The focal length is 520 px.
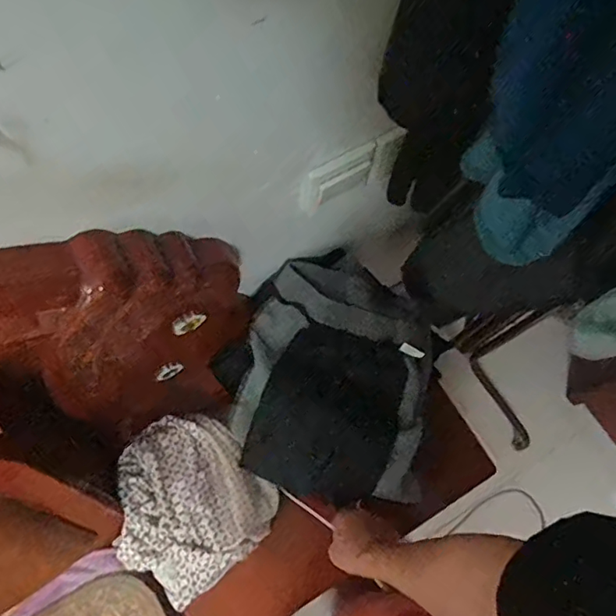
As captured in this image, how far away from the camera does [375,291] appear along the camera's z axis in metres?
0.79

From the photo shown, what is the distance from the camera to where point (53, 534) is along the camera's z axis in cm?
60.1

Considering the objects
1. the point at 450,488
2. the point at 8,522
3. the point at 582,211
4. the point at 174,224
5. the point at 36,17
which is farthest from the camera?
the point at 174,224

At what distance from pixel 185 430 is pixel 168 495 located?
8.7 centimetres

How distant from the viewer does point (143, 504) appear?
66.6 centimetres

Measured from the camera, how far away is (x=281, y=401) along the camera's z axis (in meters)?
0.71

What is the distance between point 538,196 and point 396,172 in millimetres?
199

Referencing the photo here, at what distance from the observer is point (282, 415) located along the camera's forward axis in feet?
2.32

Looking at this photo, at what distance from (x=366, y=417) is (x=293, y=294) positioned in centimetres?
19.6

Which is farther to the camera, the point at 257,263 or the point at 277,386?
the point at 257,263

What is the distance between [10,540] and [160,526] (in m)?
0.17

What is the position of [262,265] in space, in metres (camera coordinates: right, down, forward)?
(-0.068, -0.064, 0.779)

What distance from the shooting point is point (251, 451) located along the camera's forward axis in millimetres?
710

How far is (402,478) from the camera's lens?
70.0 centimetres

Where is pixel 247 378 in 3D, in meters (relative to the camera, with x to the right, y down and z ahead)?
(-0.083, 0.097, 0.712)

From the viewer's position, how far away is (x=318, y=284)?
74.1 cm

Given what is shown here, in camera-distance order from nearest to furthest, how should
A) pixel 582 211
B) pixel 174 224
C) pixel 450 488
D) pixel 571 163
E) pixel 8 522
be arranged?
pixel 571 163 < pixel 582 211 < pixel 8 522 < pixel 450 488 < pixel 174 224

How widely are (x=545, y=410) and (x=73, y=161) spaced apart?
1.25m

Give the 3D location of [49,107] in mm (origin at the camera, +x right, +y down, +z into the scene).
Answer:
(-339, -263, 681)

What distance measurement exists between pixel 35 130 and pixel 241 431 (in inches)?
19.25

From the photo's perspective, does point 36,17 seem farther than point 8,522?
Yes

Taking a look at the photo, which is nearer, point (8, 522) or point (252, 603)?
point (8, 522)

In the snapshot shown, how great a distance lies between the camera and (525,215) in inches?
19.39
